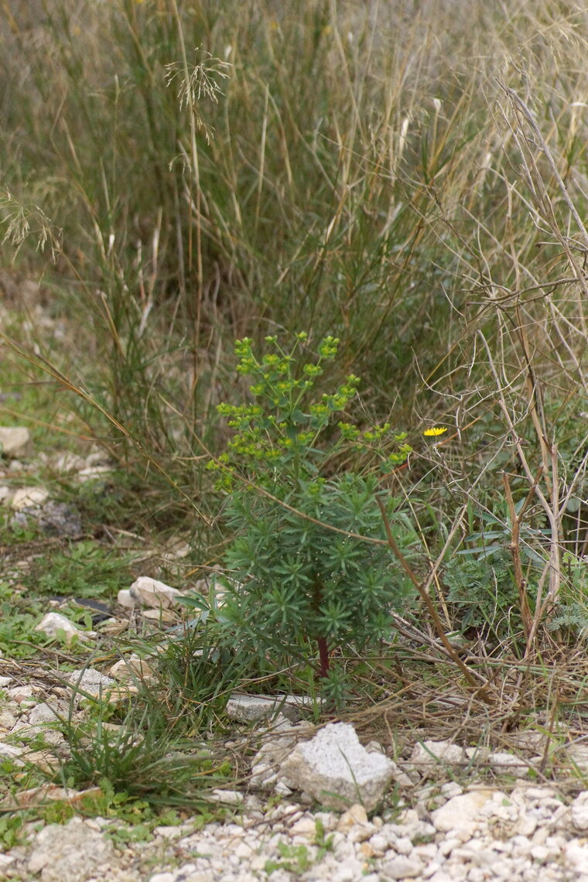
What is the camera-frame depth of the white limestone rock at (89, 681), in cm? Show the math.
Opposite edges: (74, 670), (109, 689)
Real size across the line of sight ≈ 3.9 cm
Apparent size = √((109 − 74)² + (689 − 670)²) = 40 px
Focal length ≈ 3030 px
Depth = focal length × real size / apparent size = 3030 × 3.9 / 40 = 295.4 cm
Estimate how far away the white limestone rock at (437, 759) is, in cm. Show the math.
Opposite edges: (410, 758), (465, 762)
Real size across the line of sight ≈ 5.2 cm
Apparent size = √((465 − 410)² + (762 − 758)²) = 55 px
Depth = focal length × real size / apparent size = 3030 × 5.2 / 55 = 286.5 cm
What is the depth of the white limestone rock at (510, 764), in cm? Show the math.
Opposite edges: (487, 761), (529, 767)
Real size across the line of sight ≈ 3.9 cm
Apparent size = √((529 − 487)² + (767 − 761)²) = 42 px
Depth = focal length × real size / apparent size = 3030 × 3.9 / 42 = 281.4 cm
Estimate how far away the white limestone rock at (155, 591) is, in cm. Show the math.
Opposite edges: (131, 585), (176, 606)
Real size across the line of sight ≈ 5.3 cm
Apparent size = √((176 − 131)² + (606 − 585)²) = 50 px
Depth = focal length × real size / apparent size = 3030 × 5.3 / 50 = 321.2 cm
